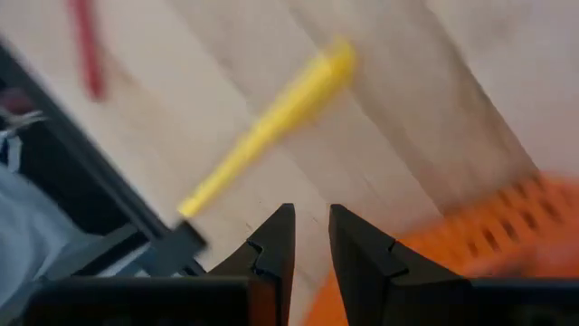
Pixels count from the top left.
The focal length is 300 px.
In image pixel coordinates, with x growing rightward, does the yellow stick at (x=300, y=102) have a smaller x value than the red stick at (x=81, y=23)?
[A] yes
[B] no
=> [B]
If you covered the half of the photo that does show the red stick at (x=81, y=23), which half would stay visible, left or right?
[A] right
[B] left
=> [A]
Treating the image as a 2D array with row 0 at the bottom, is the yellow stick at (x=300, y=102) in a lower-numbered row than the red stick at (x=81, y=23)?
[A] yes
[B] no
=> [A]
